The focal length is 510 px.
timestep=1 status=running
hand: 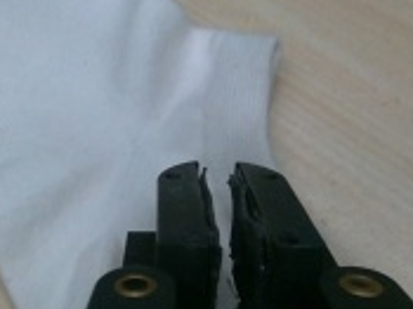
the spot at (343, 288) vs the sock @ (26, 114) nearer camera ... The spot at (343, 288)
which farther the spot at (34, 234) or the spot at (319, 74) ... The spot at (319, 74)
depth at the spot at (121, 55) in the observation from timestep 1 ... 143 mm
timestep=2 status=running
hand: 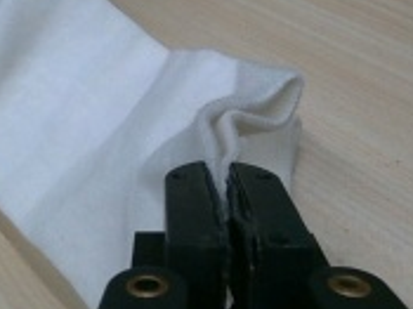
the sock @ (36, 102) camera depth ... 190 mm
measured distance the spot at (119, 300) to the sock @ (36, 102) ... 141 mm
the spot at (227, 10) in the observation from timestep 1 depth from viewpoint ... 156 mm
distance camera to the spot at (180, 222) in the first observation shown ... 77 mm
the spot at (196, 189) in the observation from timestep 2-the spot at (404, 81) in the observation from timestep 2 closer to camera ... The spot at (196, 189) in the observation from timestep 2
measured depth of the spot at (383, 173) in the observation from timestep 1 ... 131 mm
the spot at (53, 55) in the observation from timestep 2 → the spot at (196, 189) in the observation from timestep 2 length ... 128 mm
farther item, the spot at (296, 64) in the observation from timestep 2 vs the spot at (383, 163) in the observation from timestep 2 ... The spot at (296, 64) in the observation from timestep 2
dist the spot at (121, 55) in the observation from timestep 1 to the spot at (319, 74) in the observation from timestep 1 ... 55 mm
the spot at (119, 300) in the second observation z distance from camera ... 65 mm
